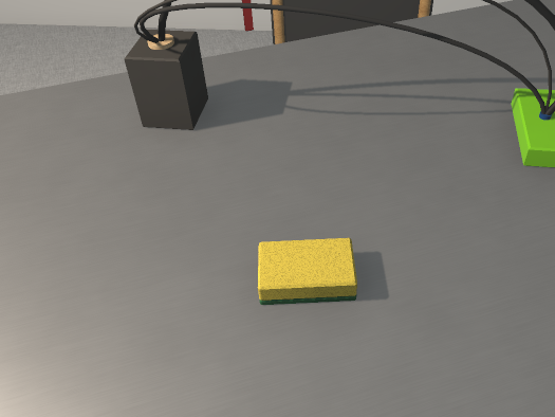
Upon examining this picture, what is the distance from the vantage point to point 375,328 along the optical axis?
470 millimetres

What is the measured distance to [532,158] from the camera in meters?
0.598

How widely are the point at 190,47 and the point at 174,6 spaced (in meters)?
0.064

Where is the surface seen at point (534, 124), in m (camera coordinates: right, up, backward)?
(0.288, 0.094, -0.620)

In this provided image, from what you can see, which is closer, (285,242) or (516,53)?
(285,242)

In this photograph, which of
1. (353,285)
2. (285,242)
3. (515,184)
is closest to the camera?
(353,285)

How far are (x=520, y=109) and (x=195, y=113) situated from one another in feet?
1.264

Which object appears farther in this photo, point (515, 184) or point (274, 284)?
point (515, 184)

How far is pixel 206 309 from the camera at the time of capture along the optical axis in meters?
0.496

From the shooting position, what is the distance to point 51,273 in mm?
538

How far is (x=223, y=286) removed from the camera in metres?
0.514

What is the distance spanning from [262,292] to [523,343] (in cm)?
22.0

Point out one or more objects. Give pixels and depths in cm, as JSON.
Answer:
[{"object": "sponge", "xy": [307, 271], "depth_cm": 48.8}]

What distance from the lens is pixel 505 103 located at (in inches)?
27.46

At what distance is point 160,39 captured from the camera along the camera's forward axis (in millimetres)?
648

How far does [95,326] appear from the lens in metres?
0.491

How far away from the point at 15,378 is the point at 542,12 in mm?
584

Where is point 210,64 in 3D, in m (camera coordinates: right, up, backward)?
(-0.094, 0.205, -0.808)
